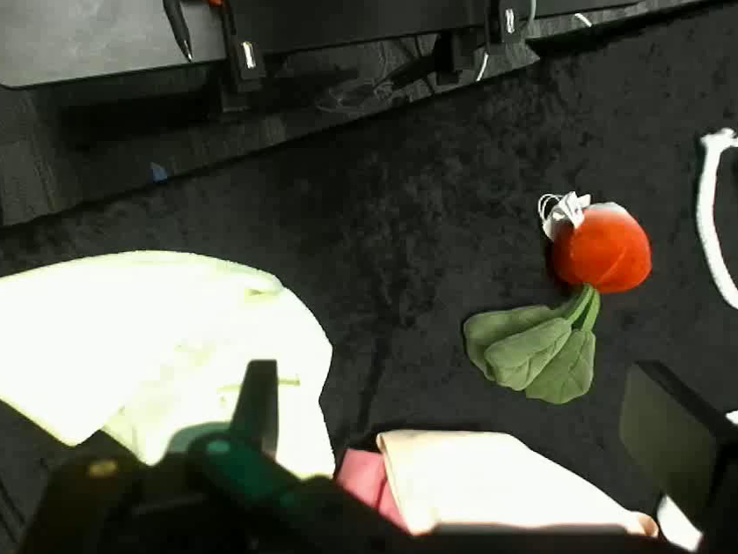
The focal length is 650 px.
From the viewpoint of this photo, the black table at (400, 184) is 55 cm away.
The pale-green cloth at (119, 342) appears at a camera distance of 47 cm.
Comparing how far pixel (110, 116) and pixel (555, 68) are from the camera, the nearer is pixel (555, 68).
The distance between the lens and pixel (643, 25) is 63 cm.
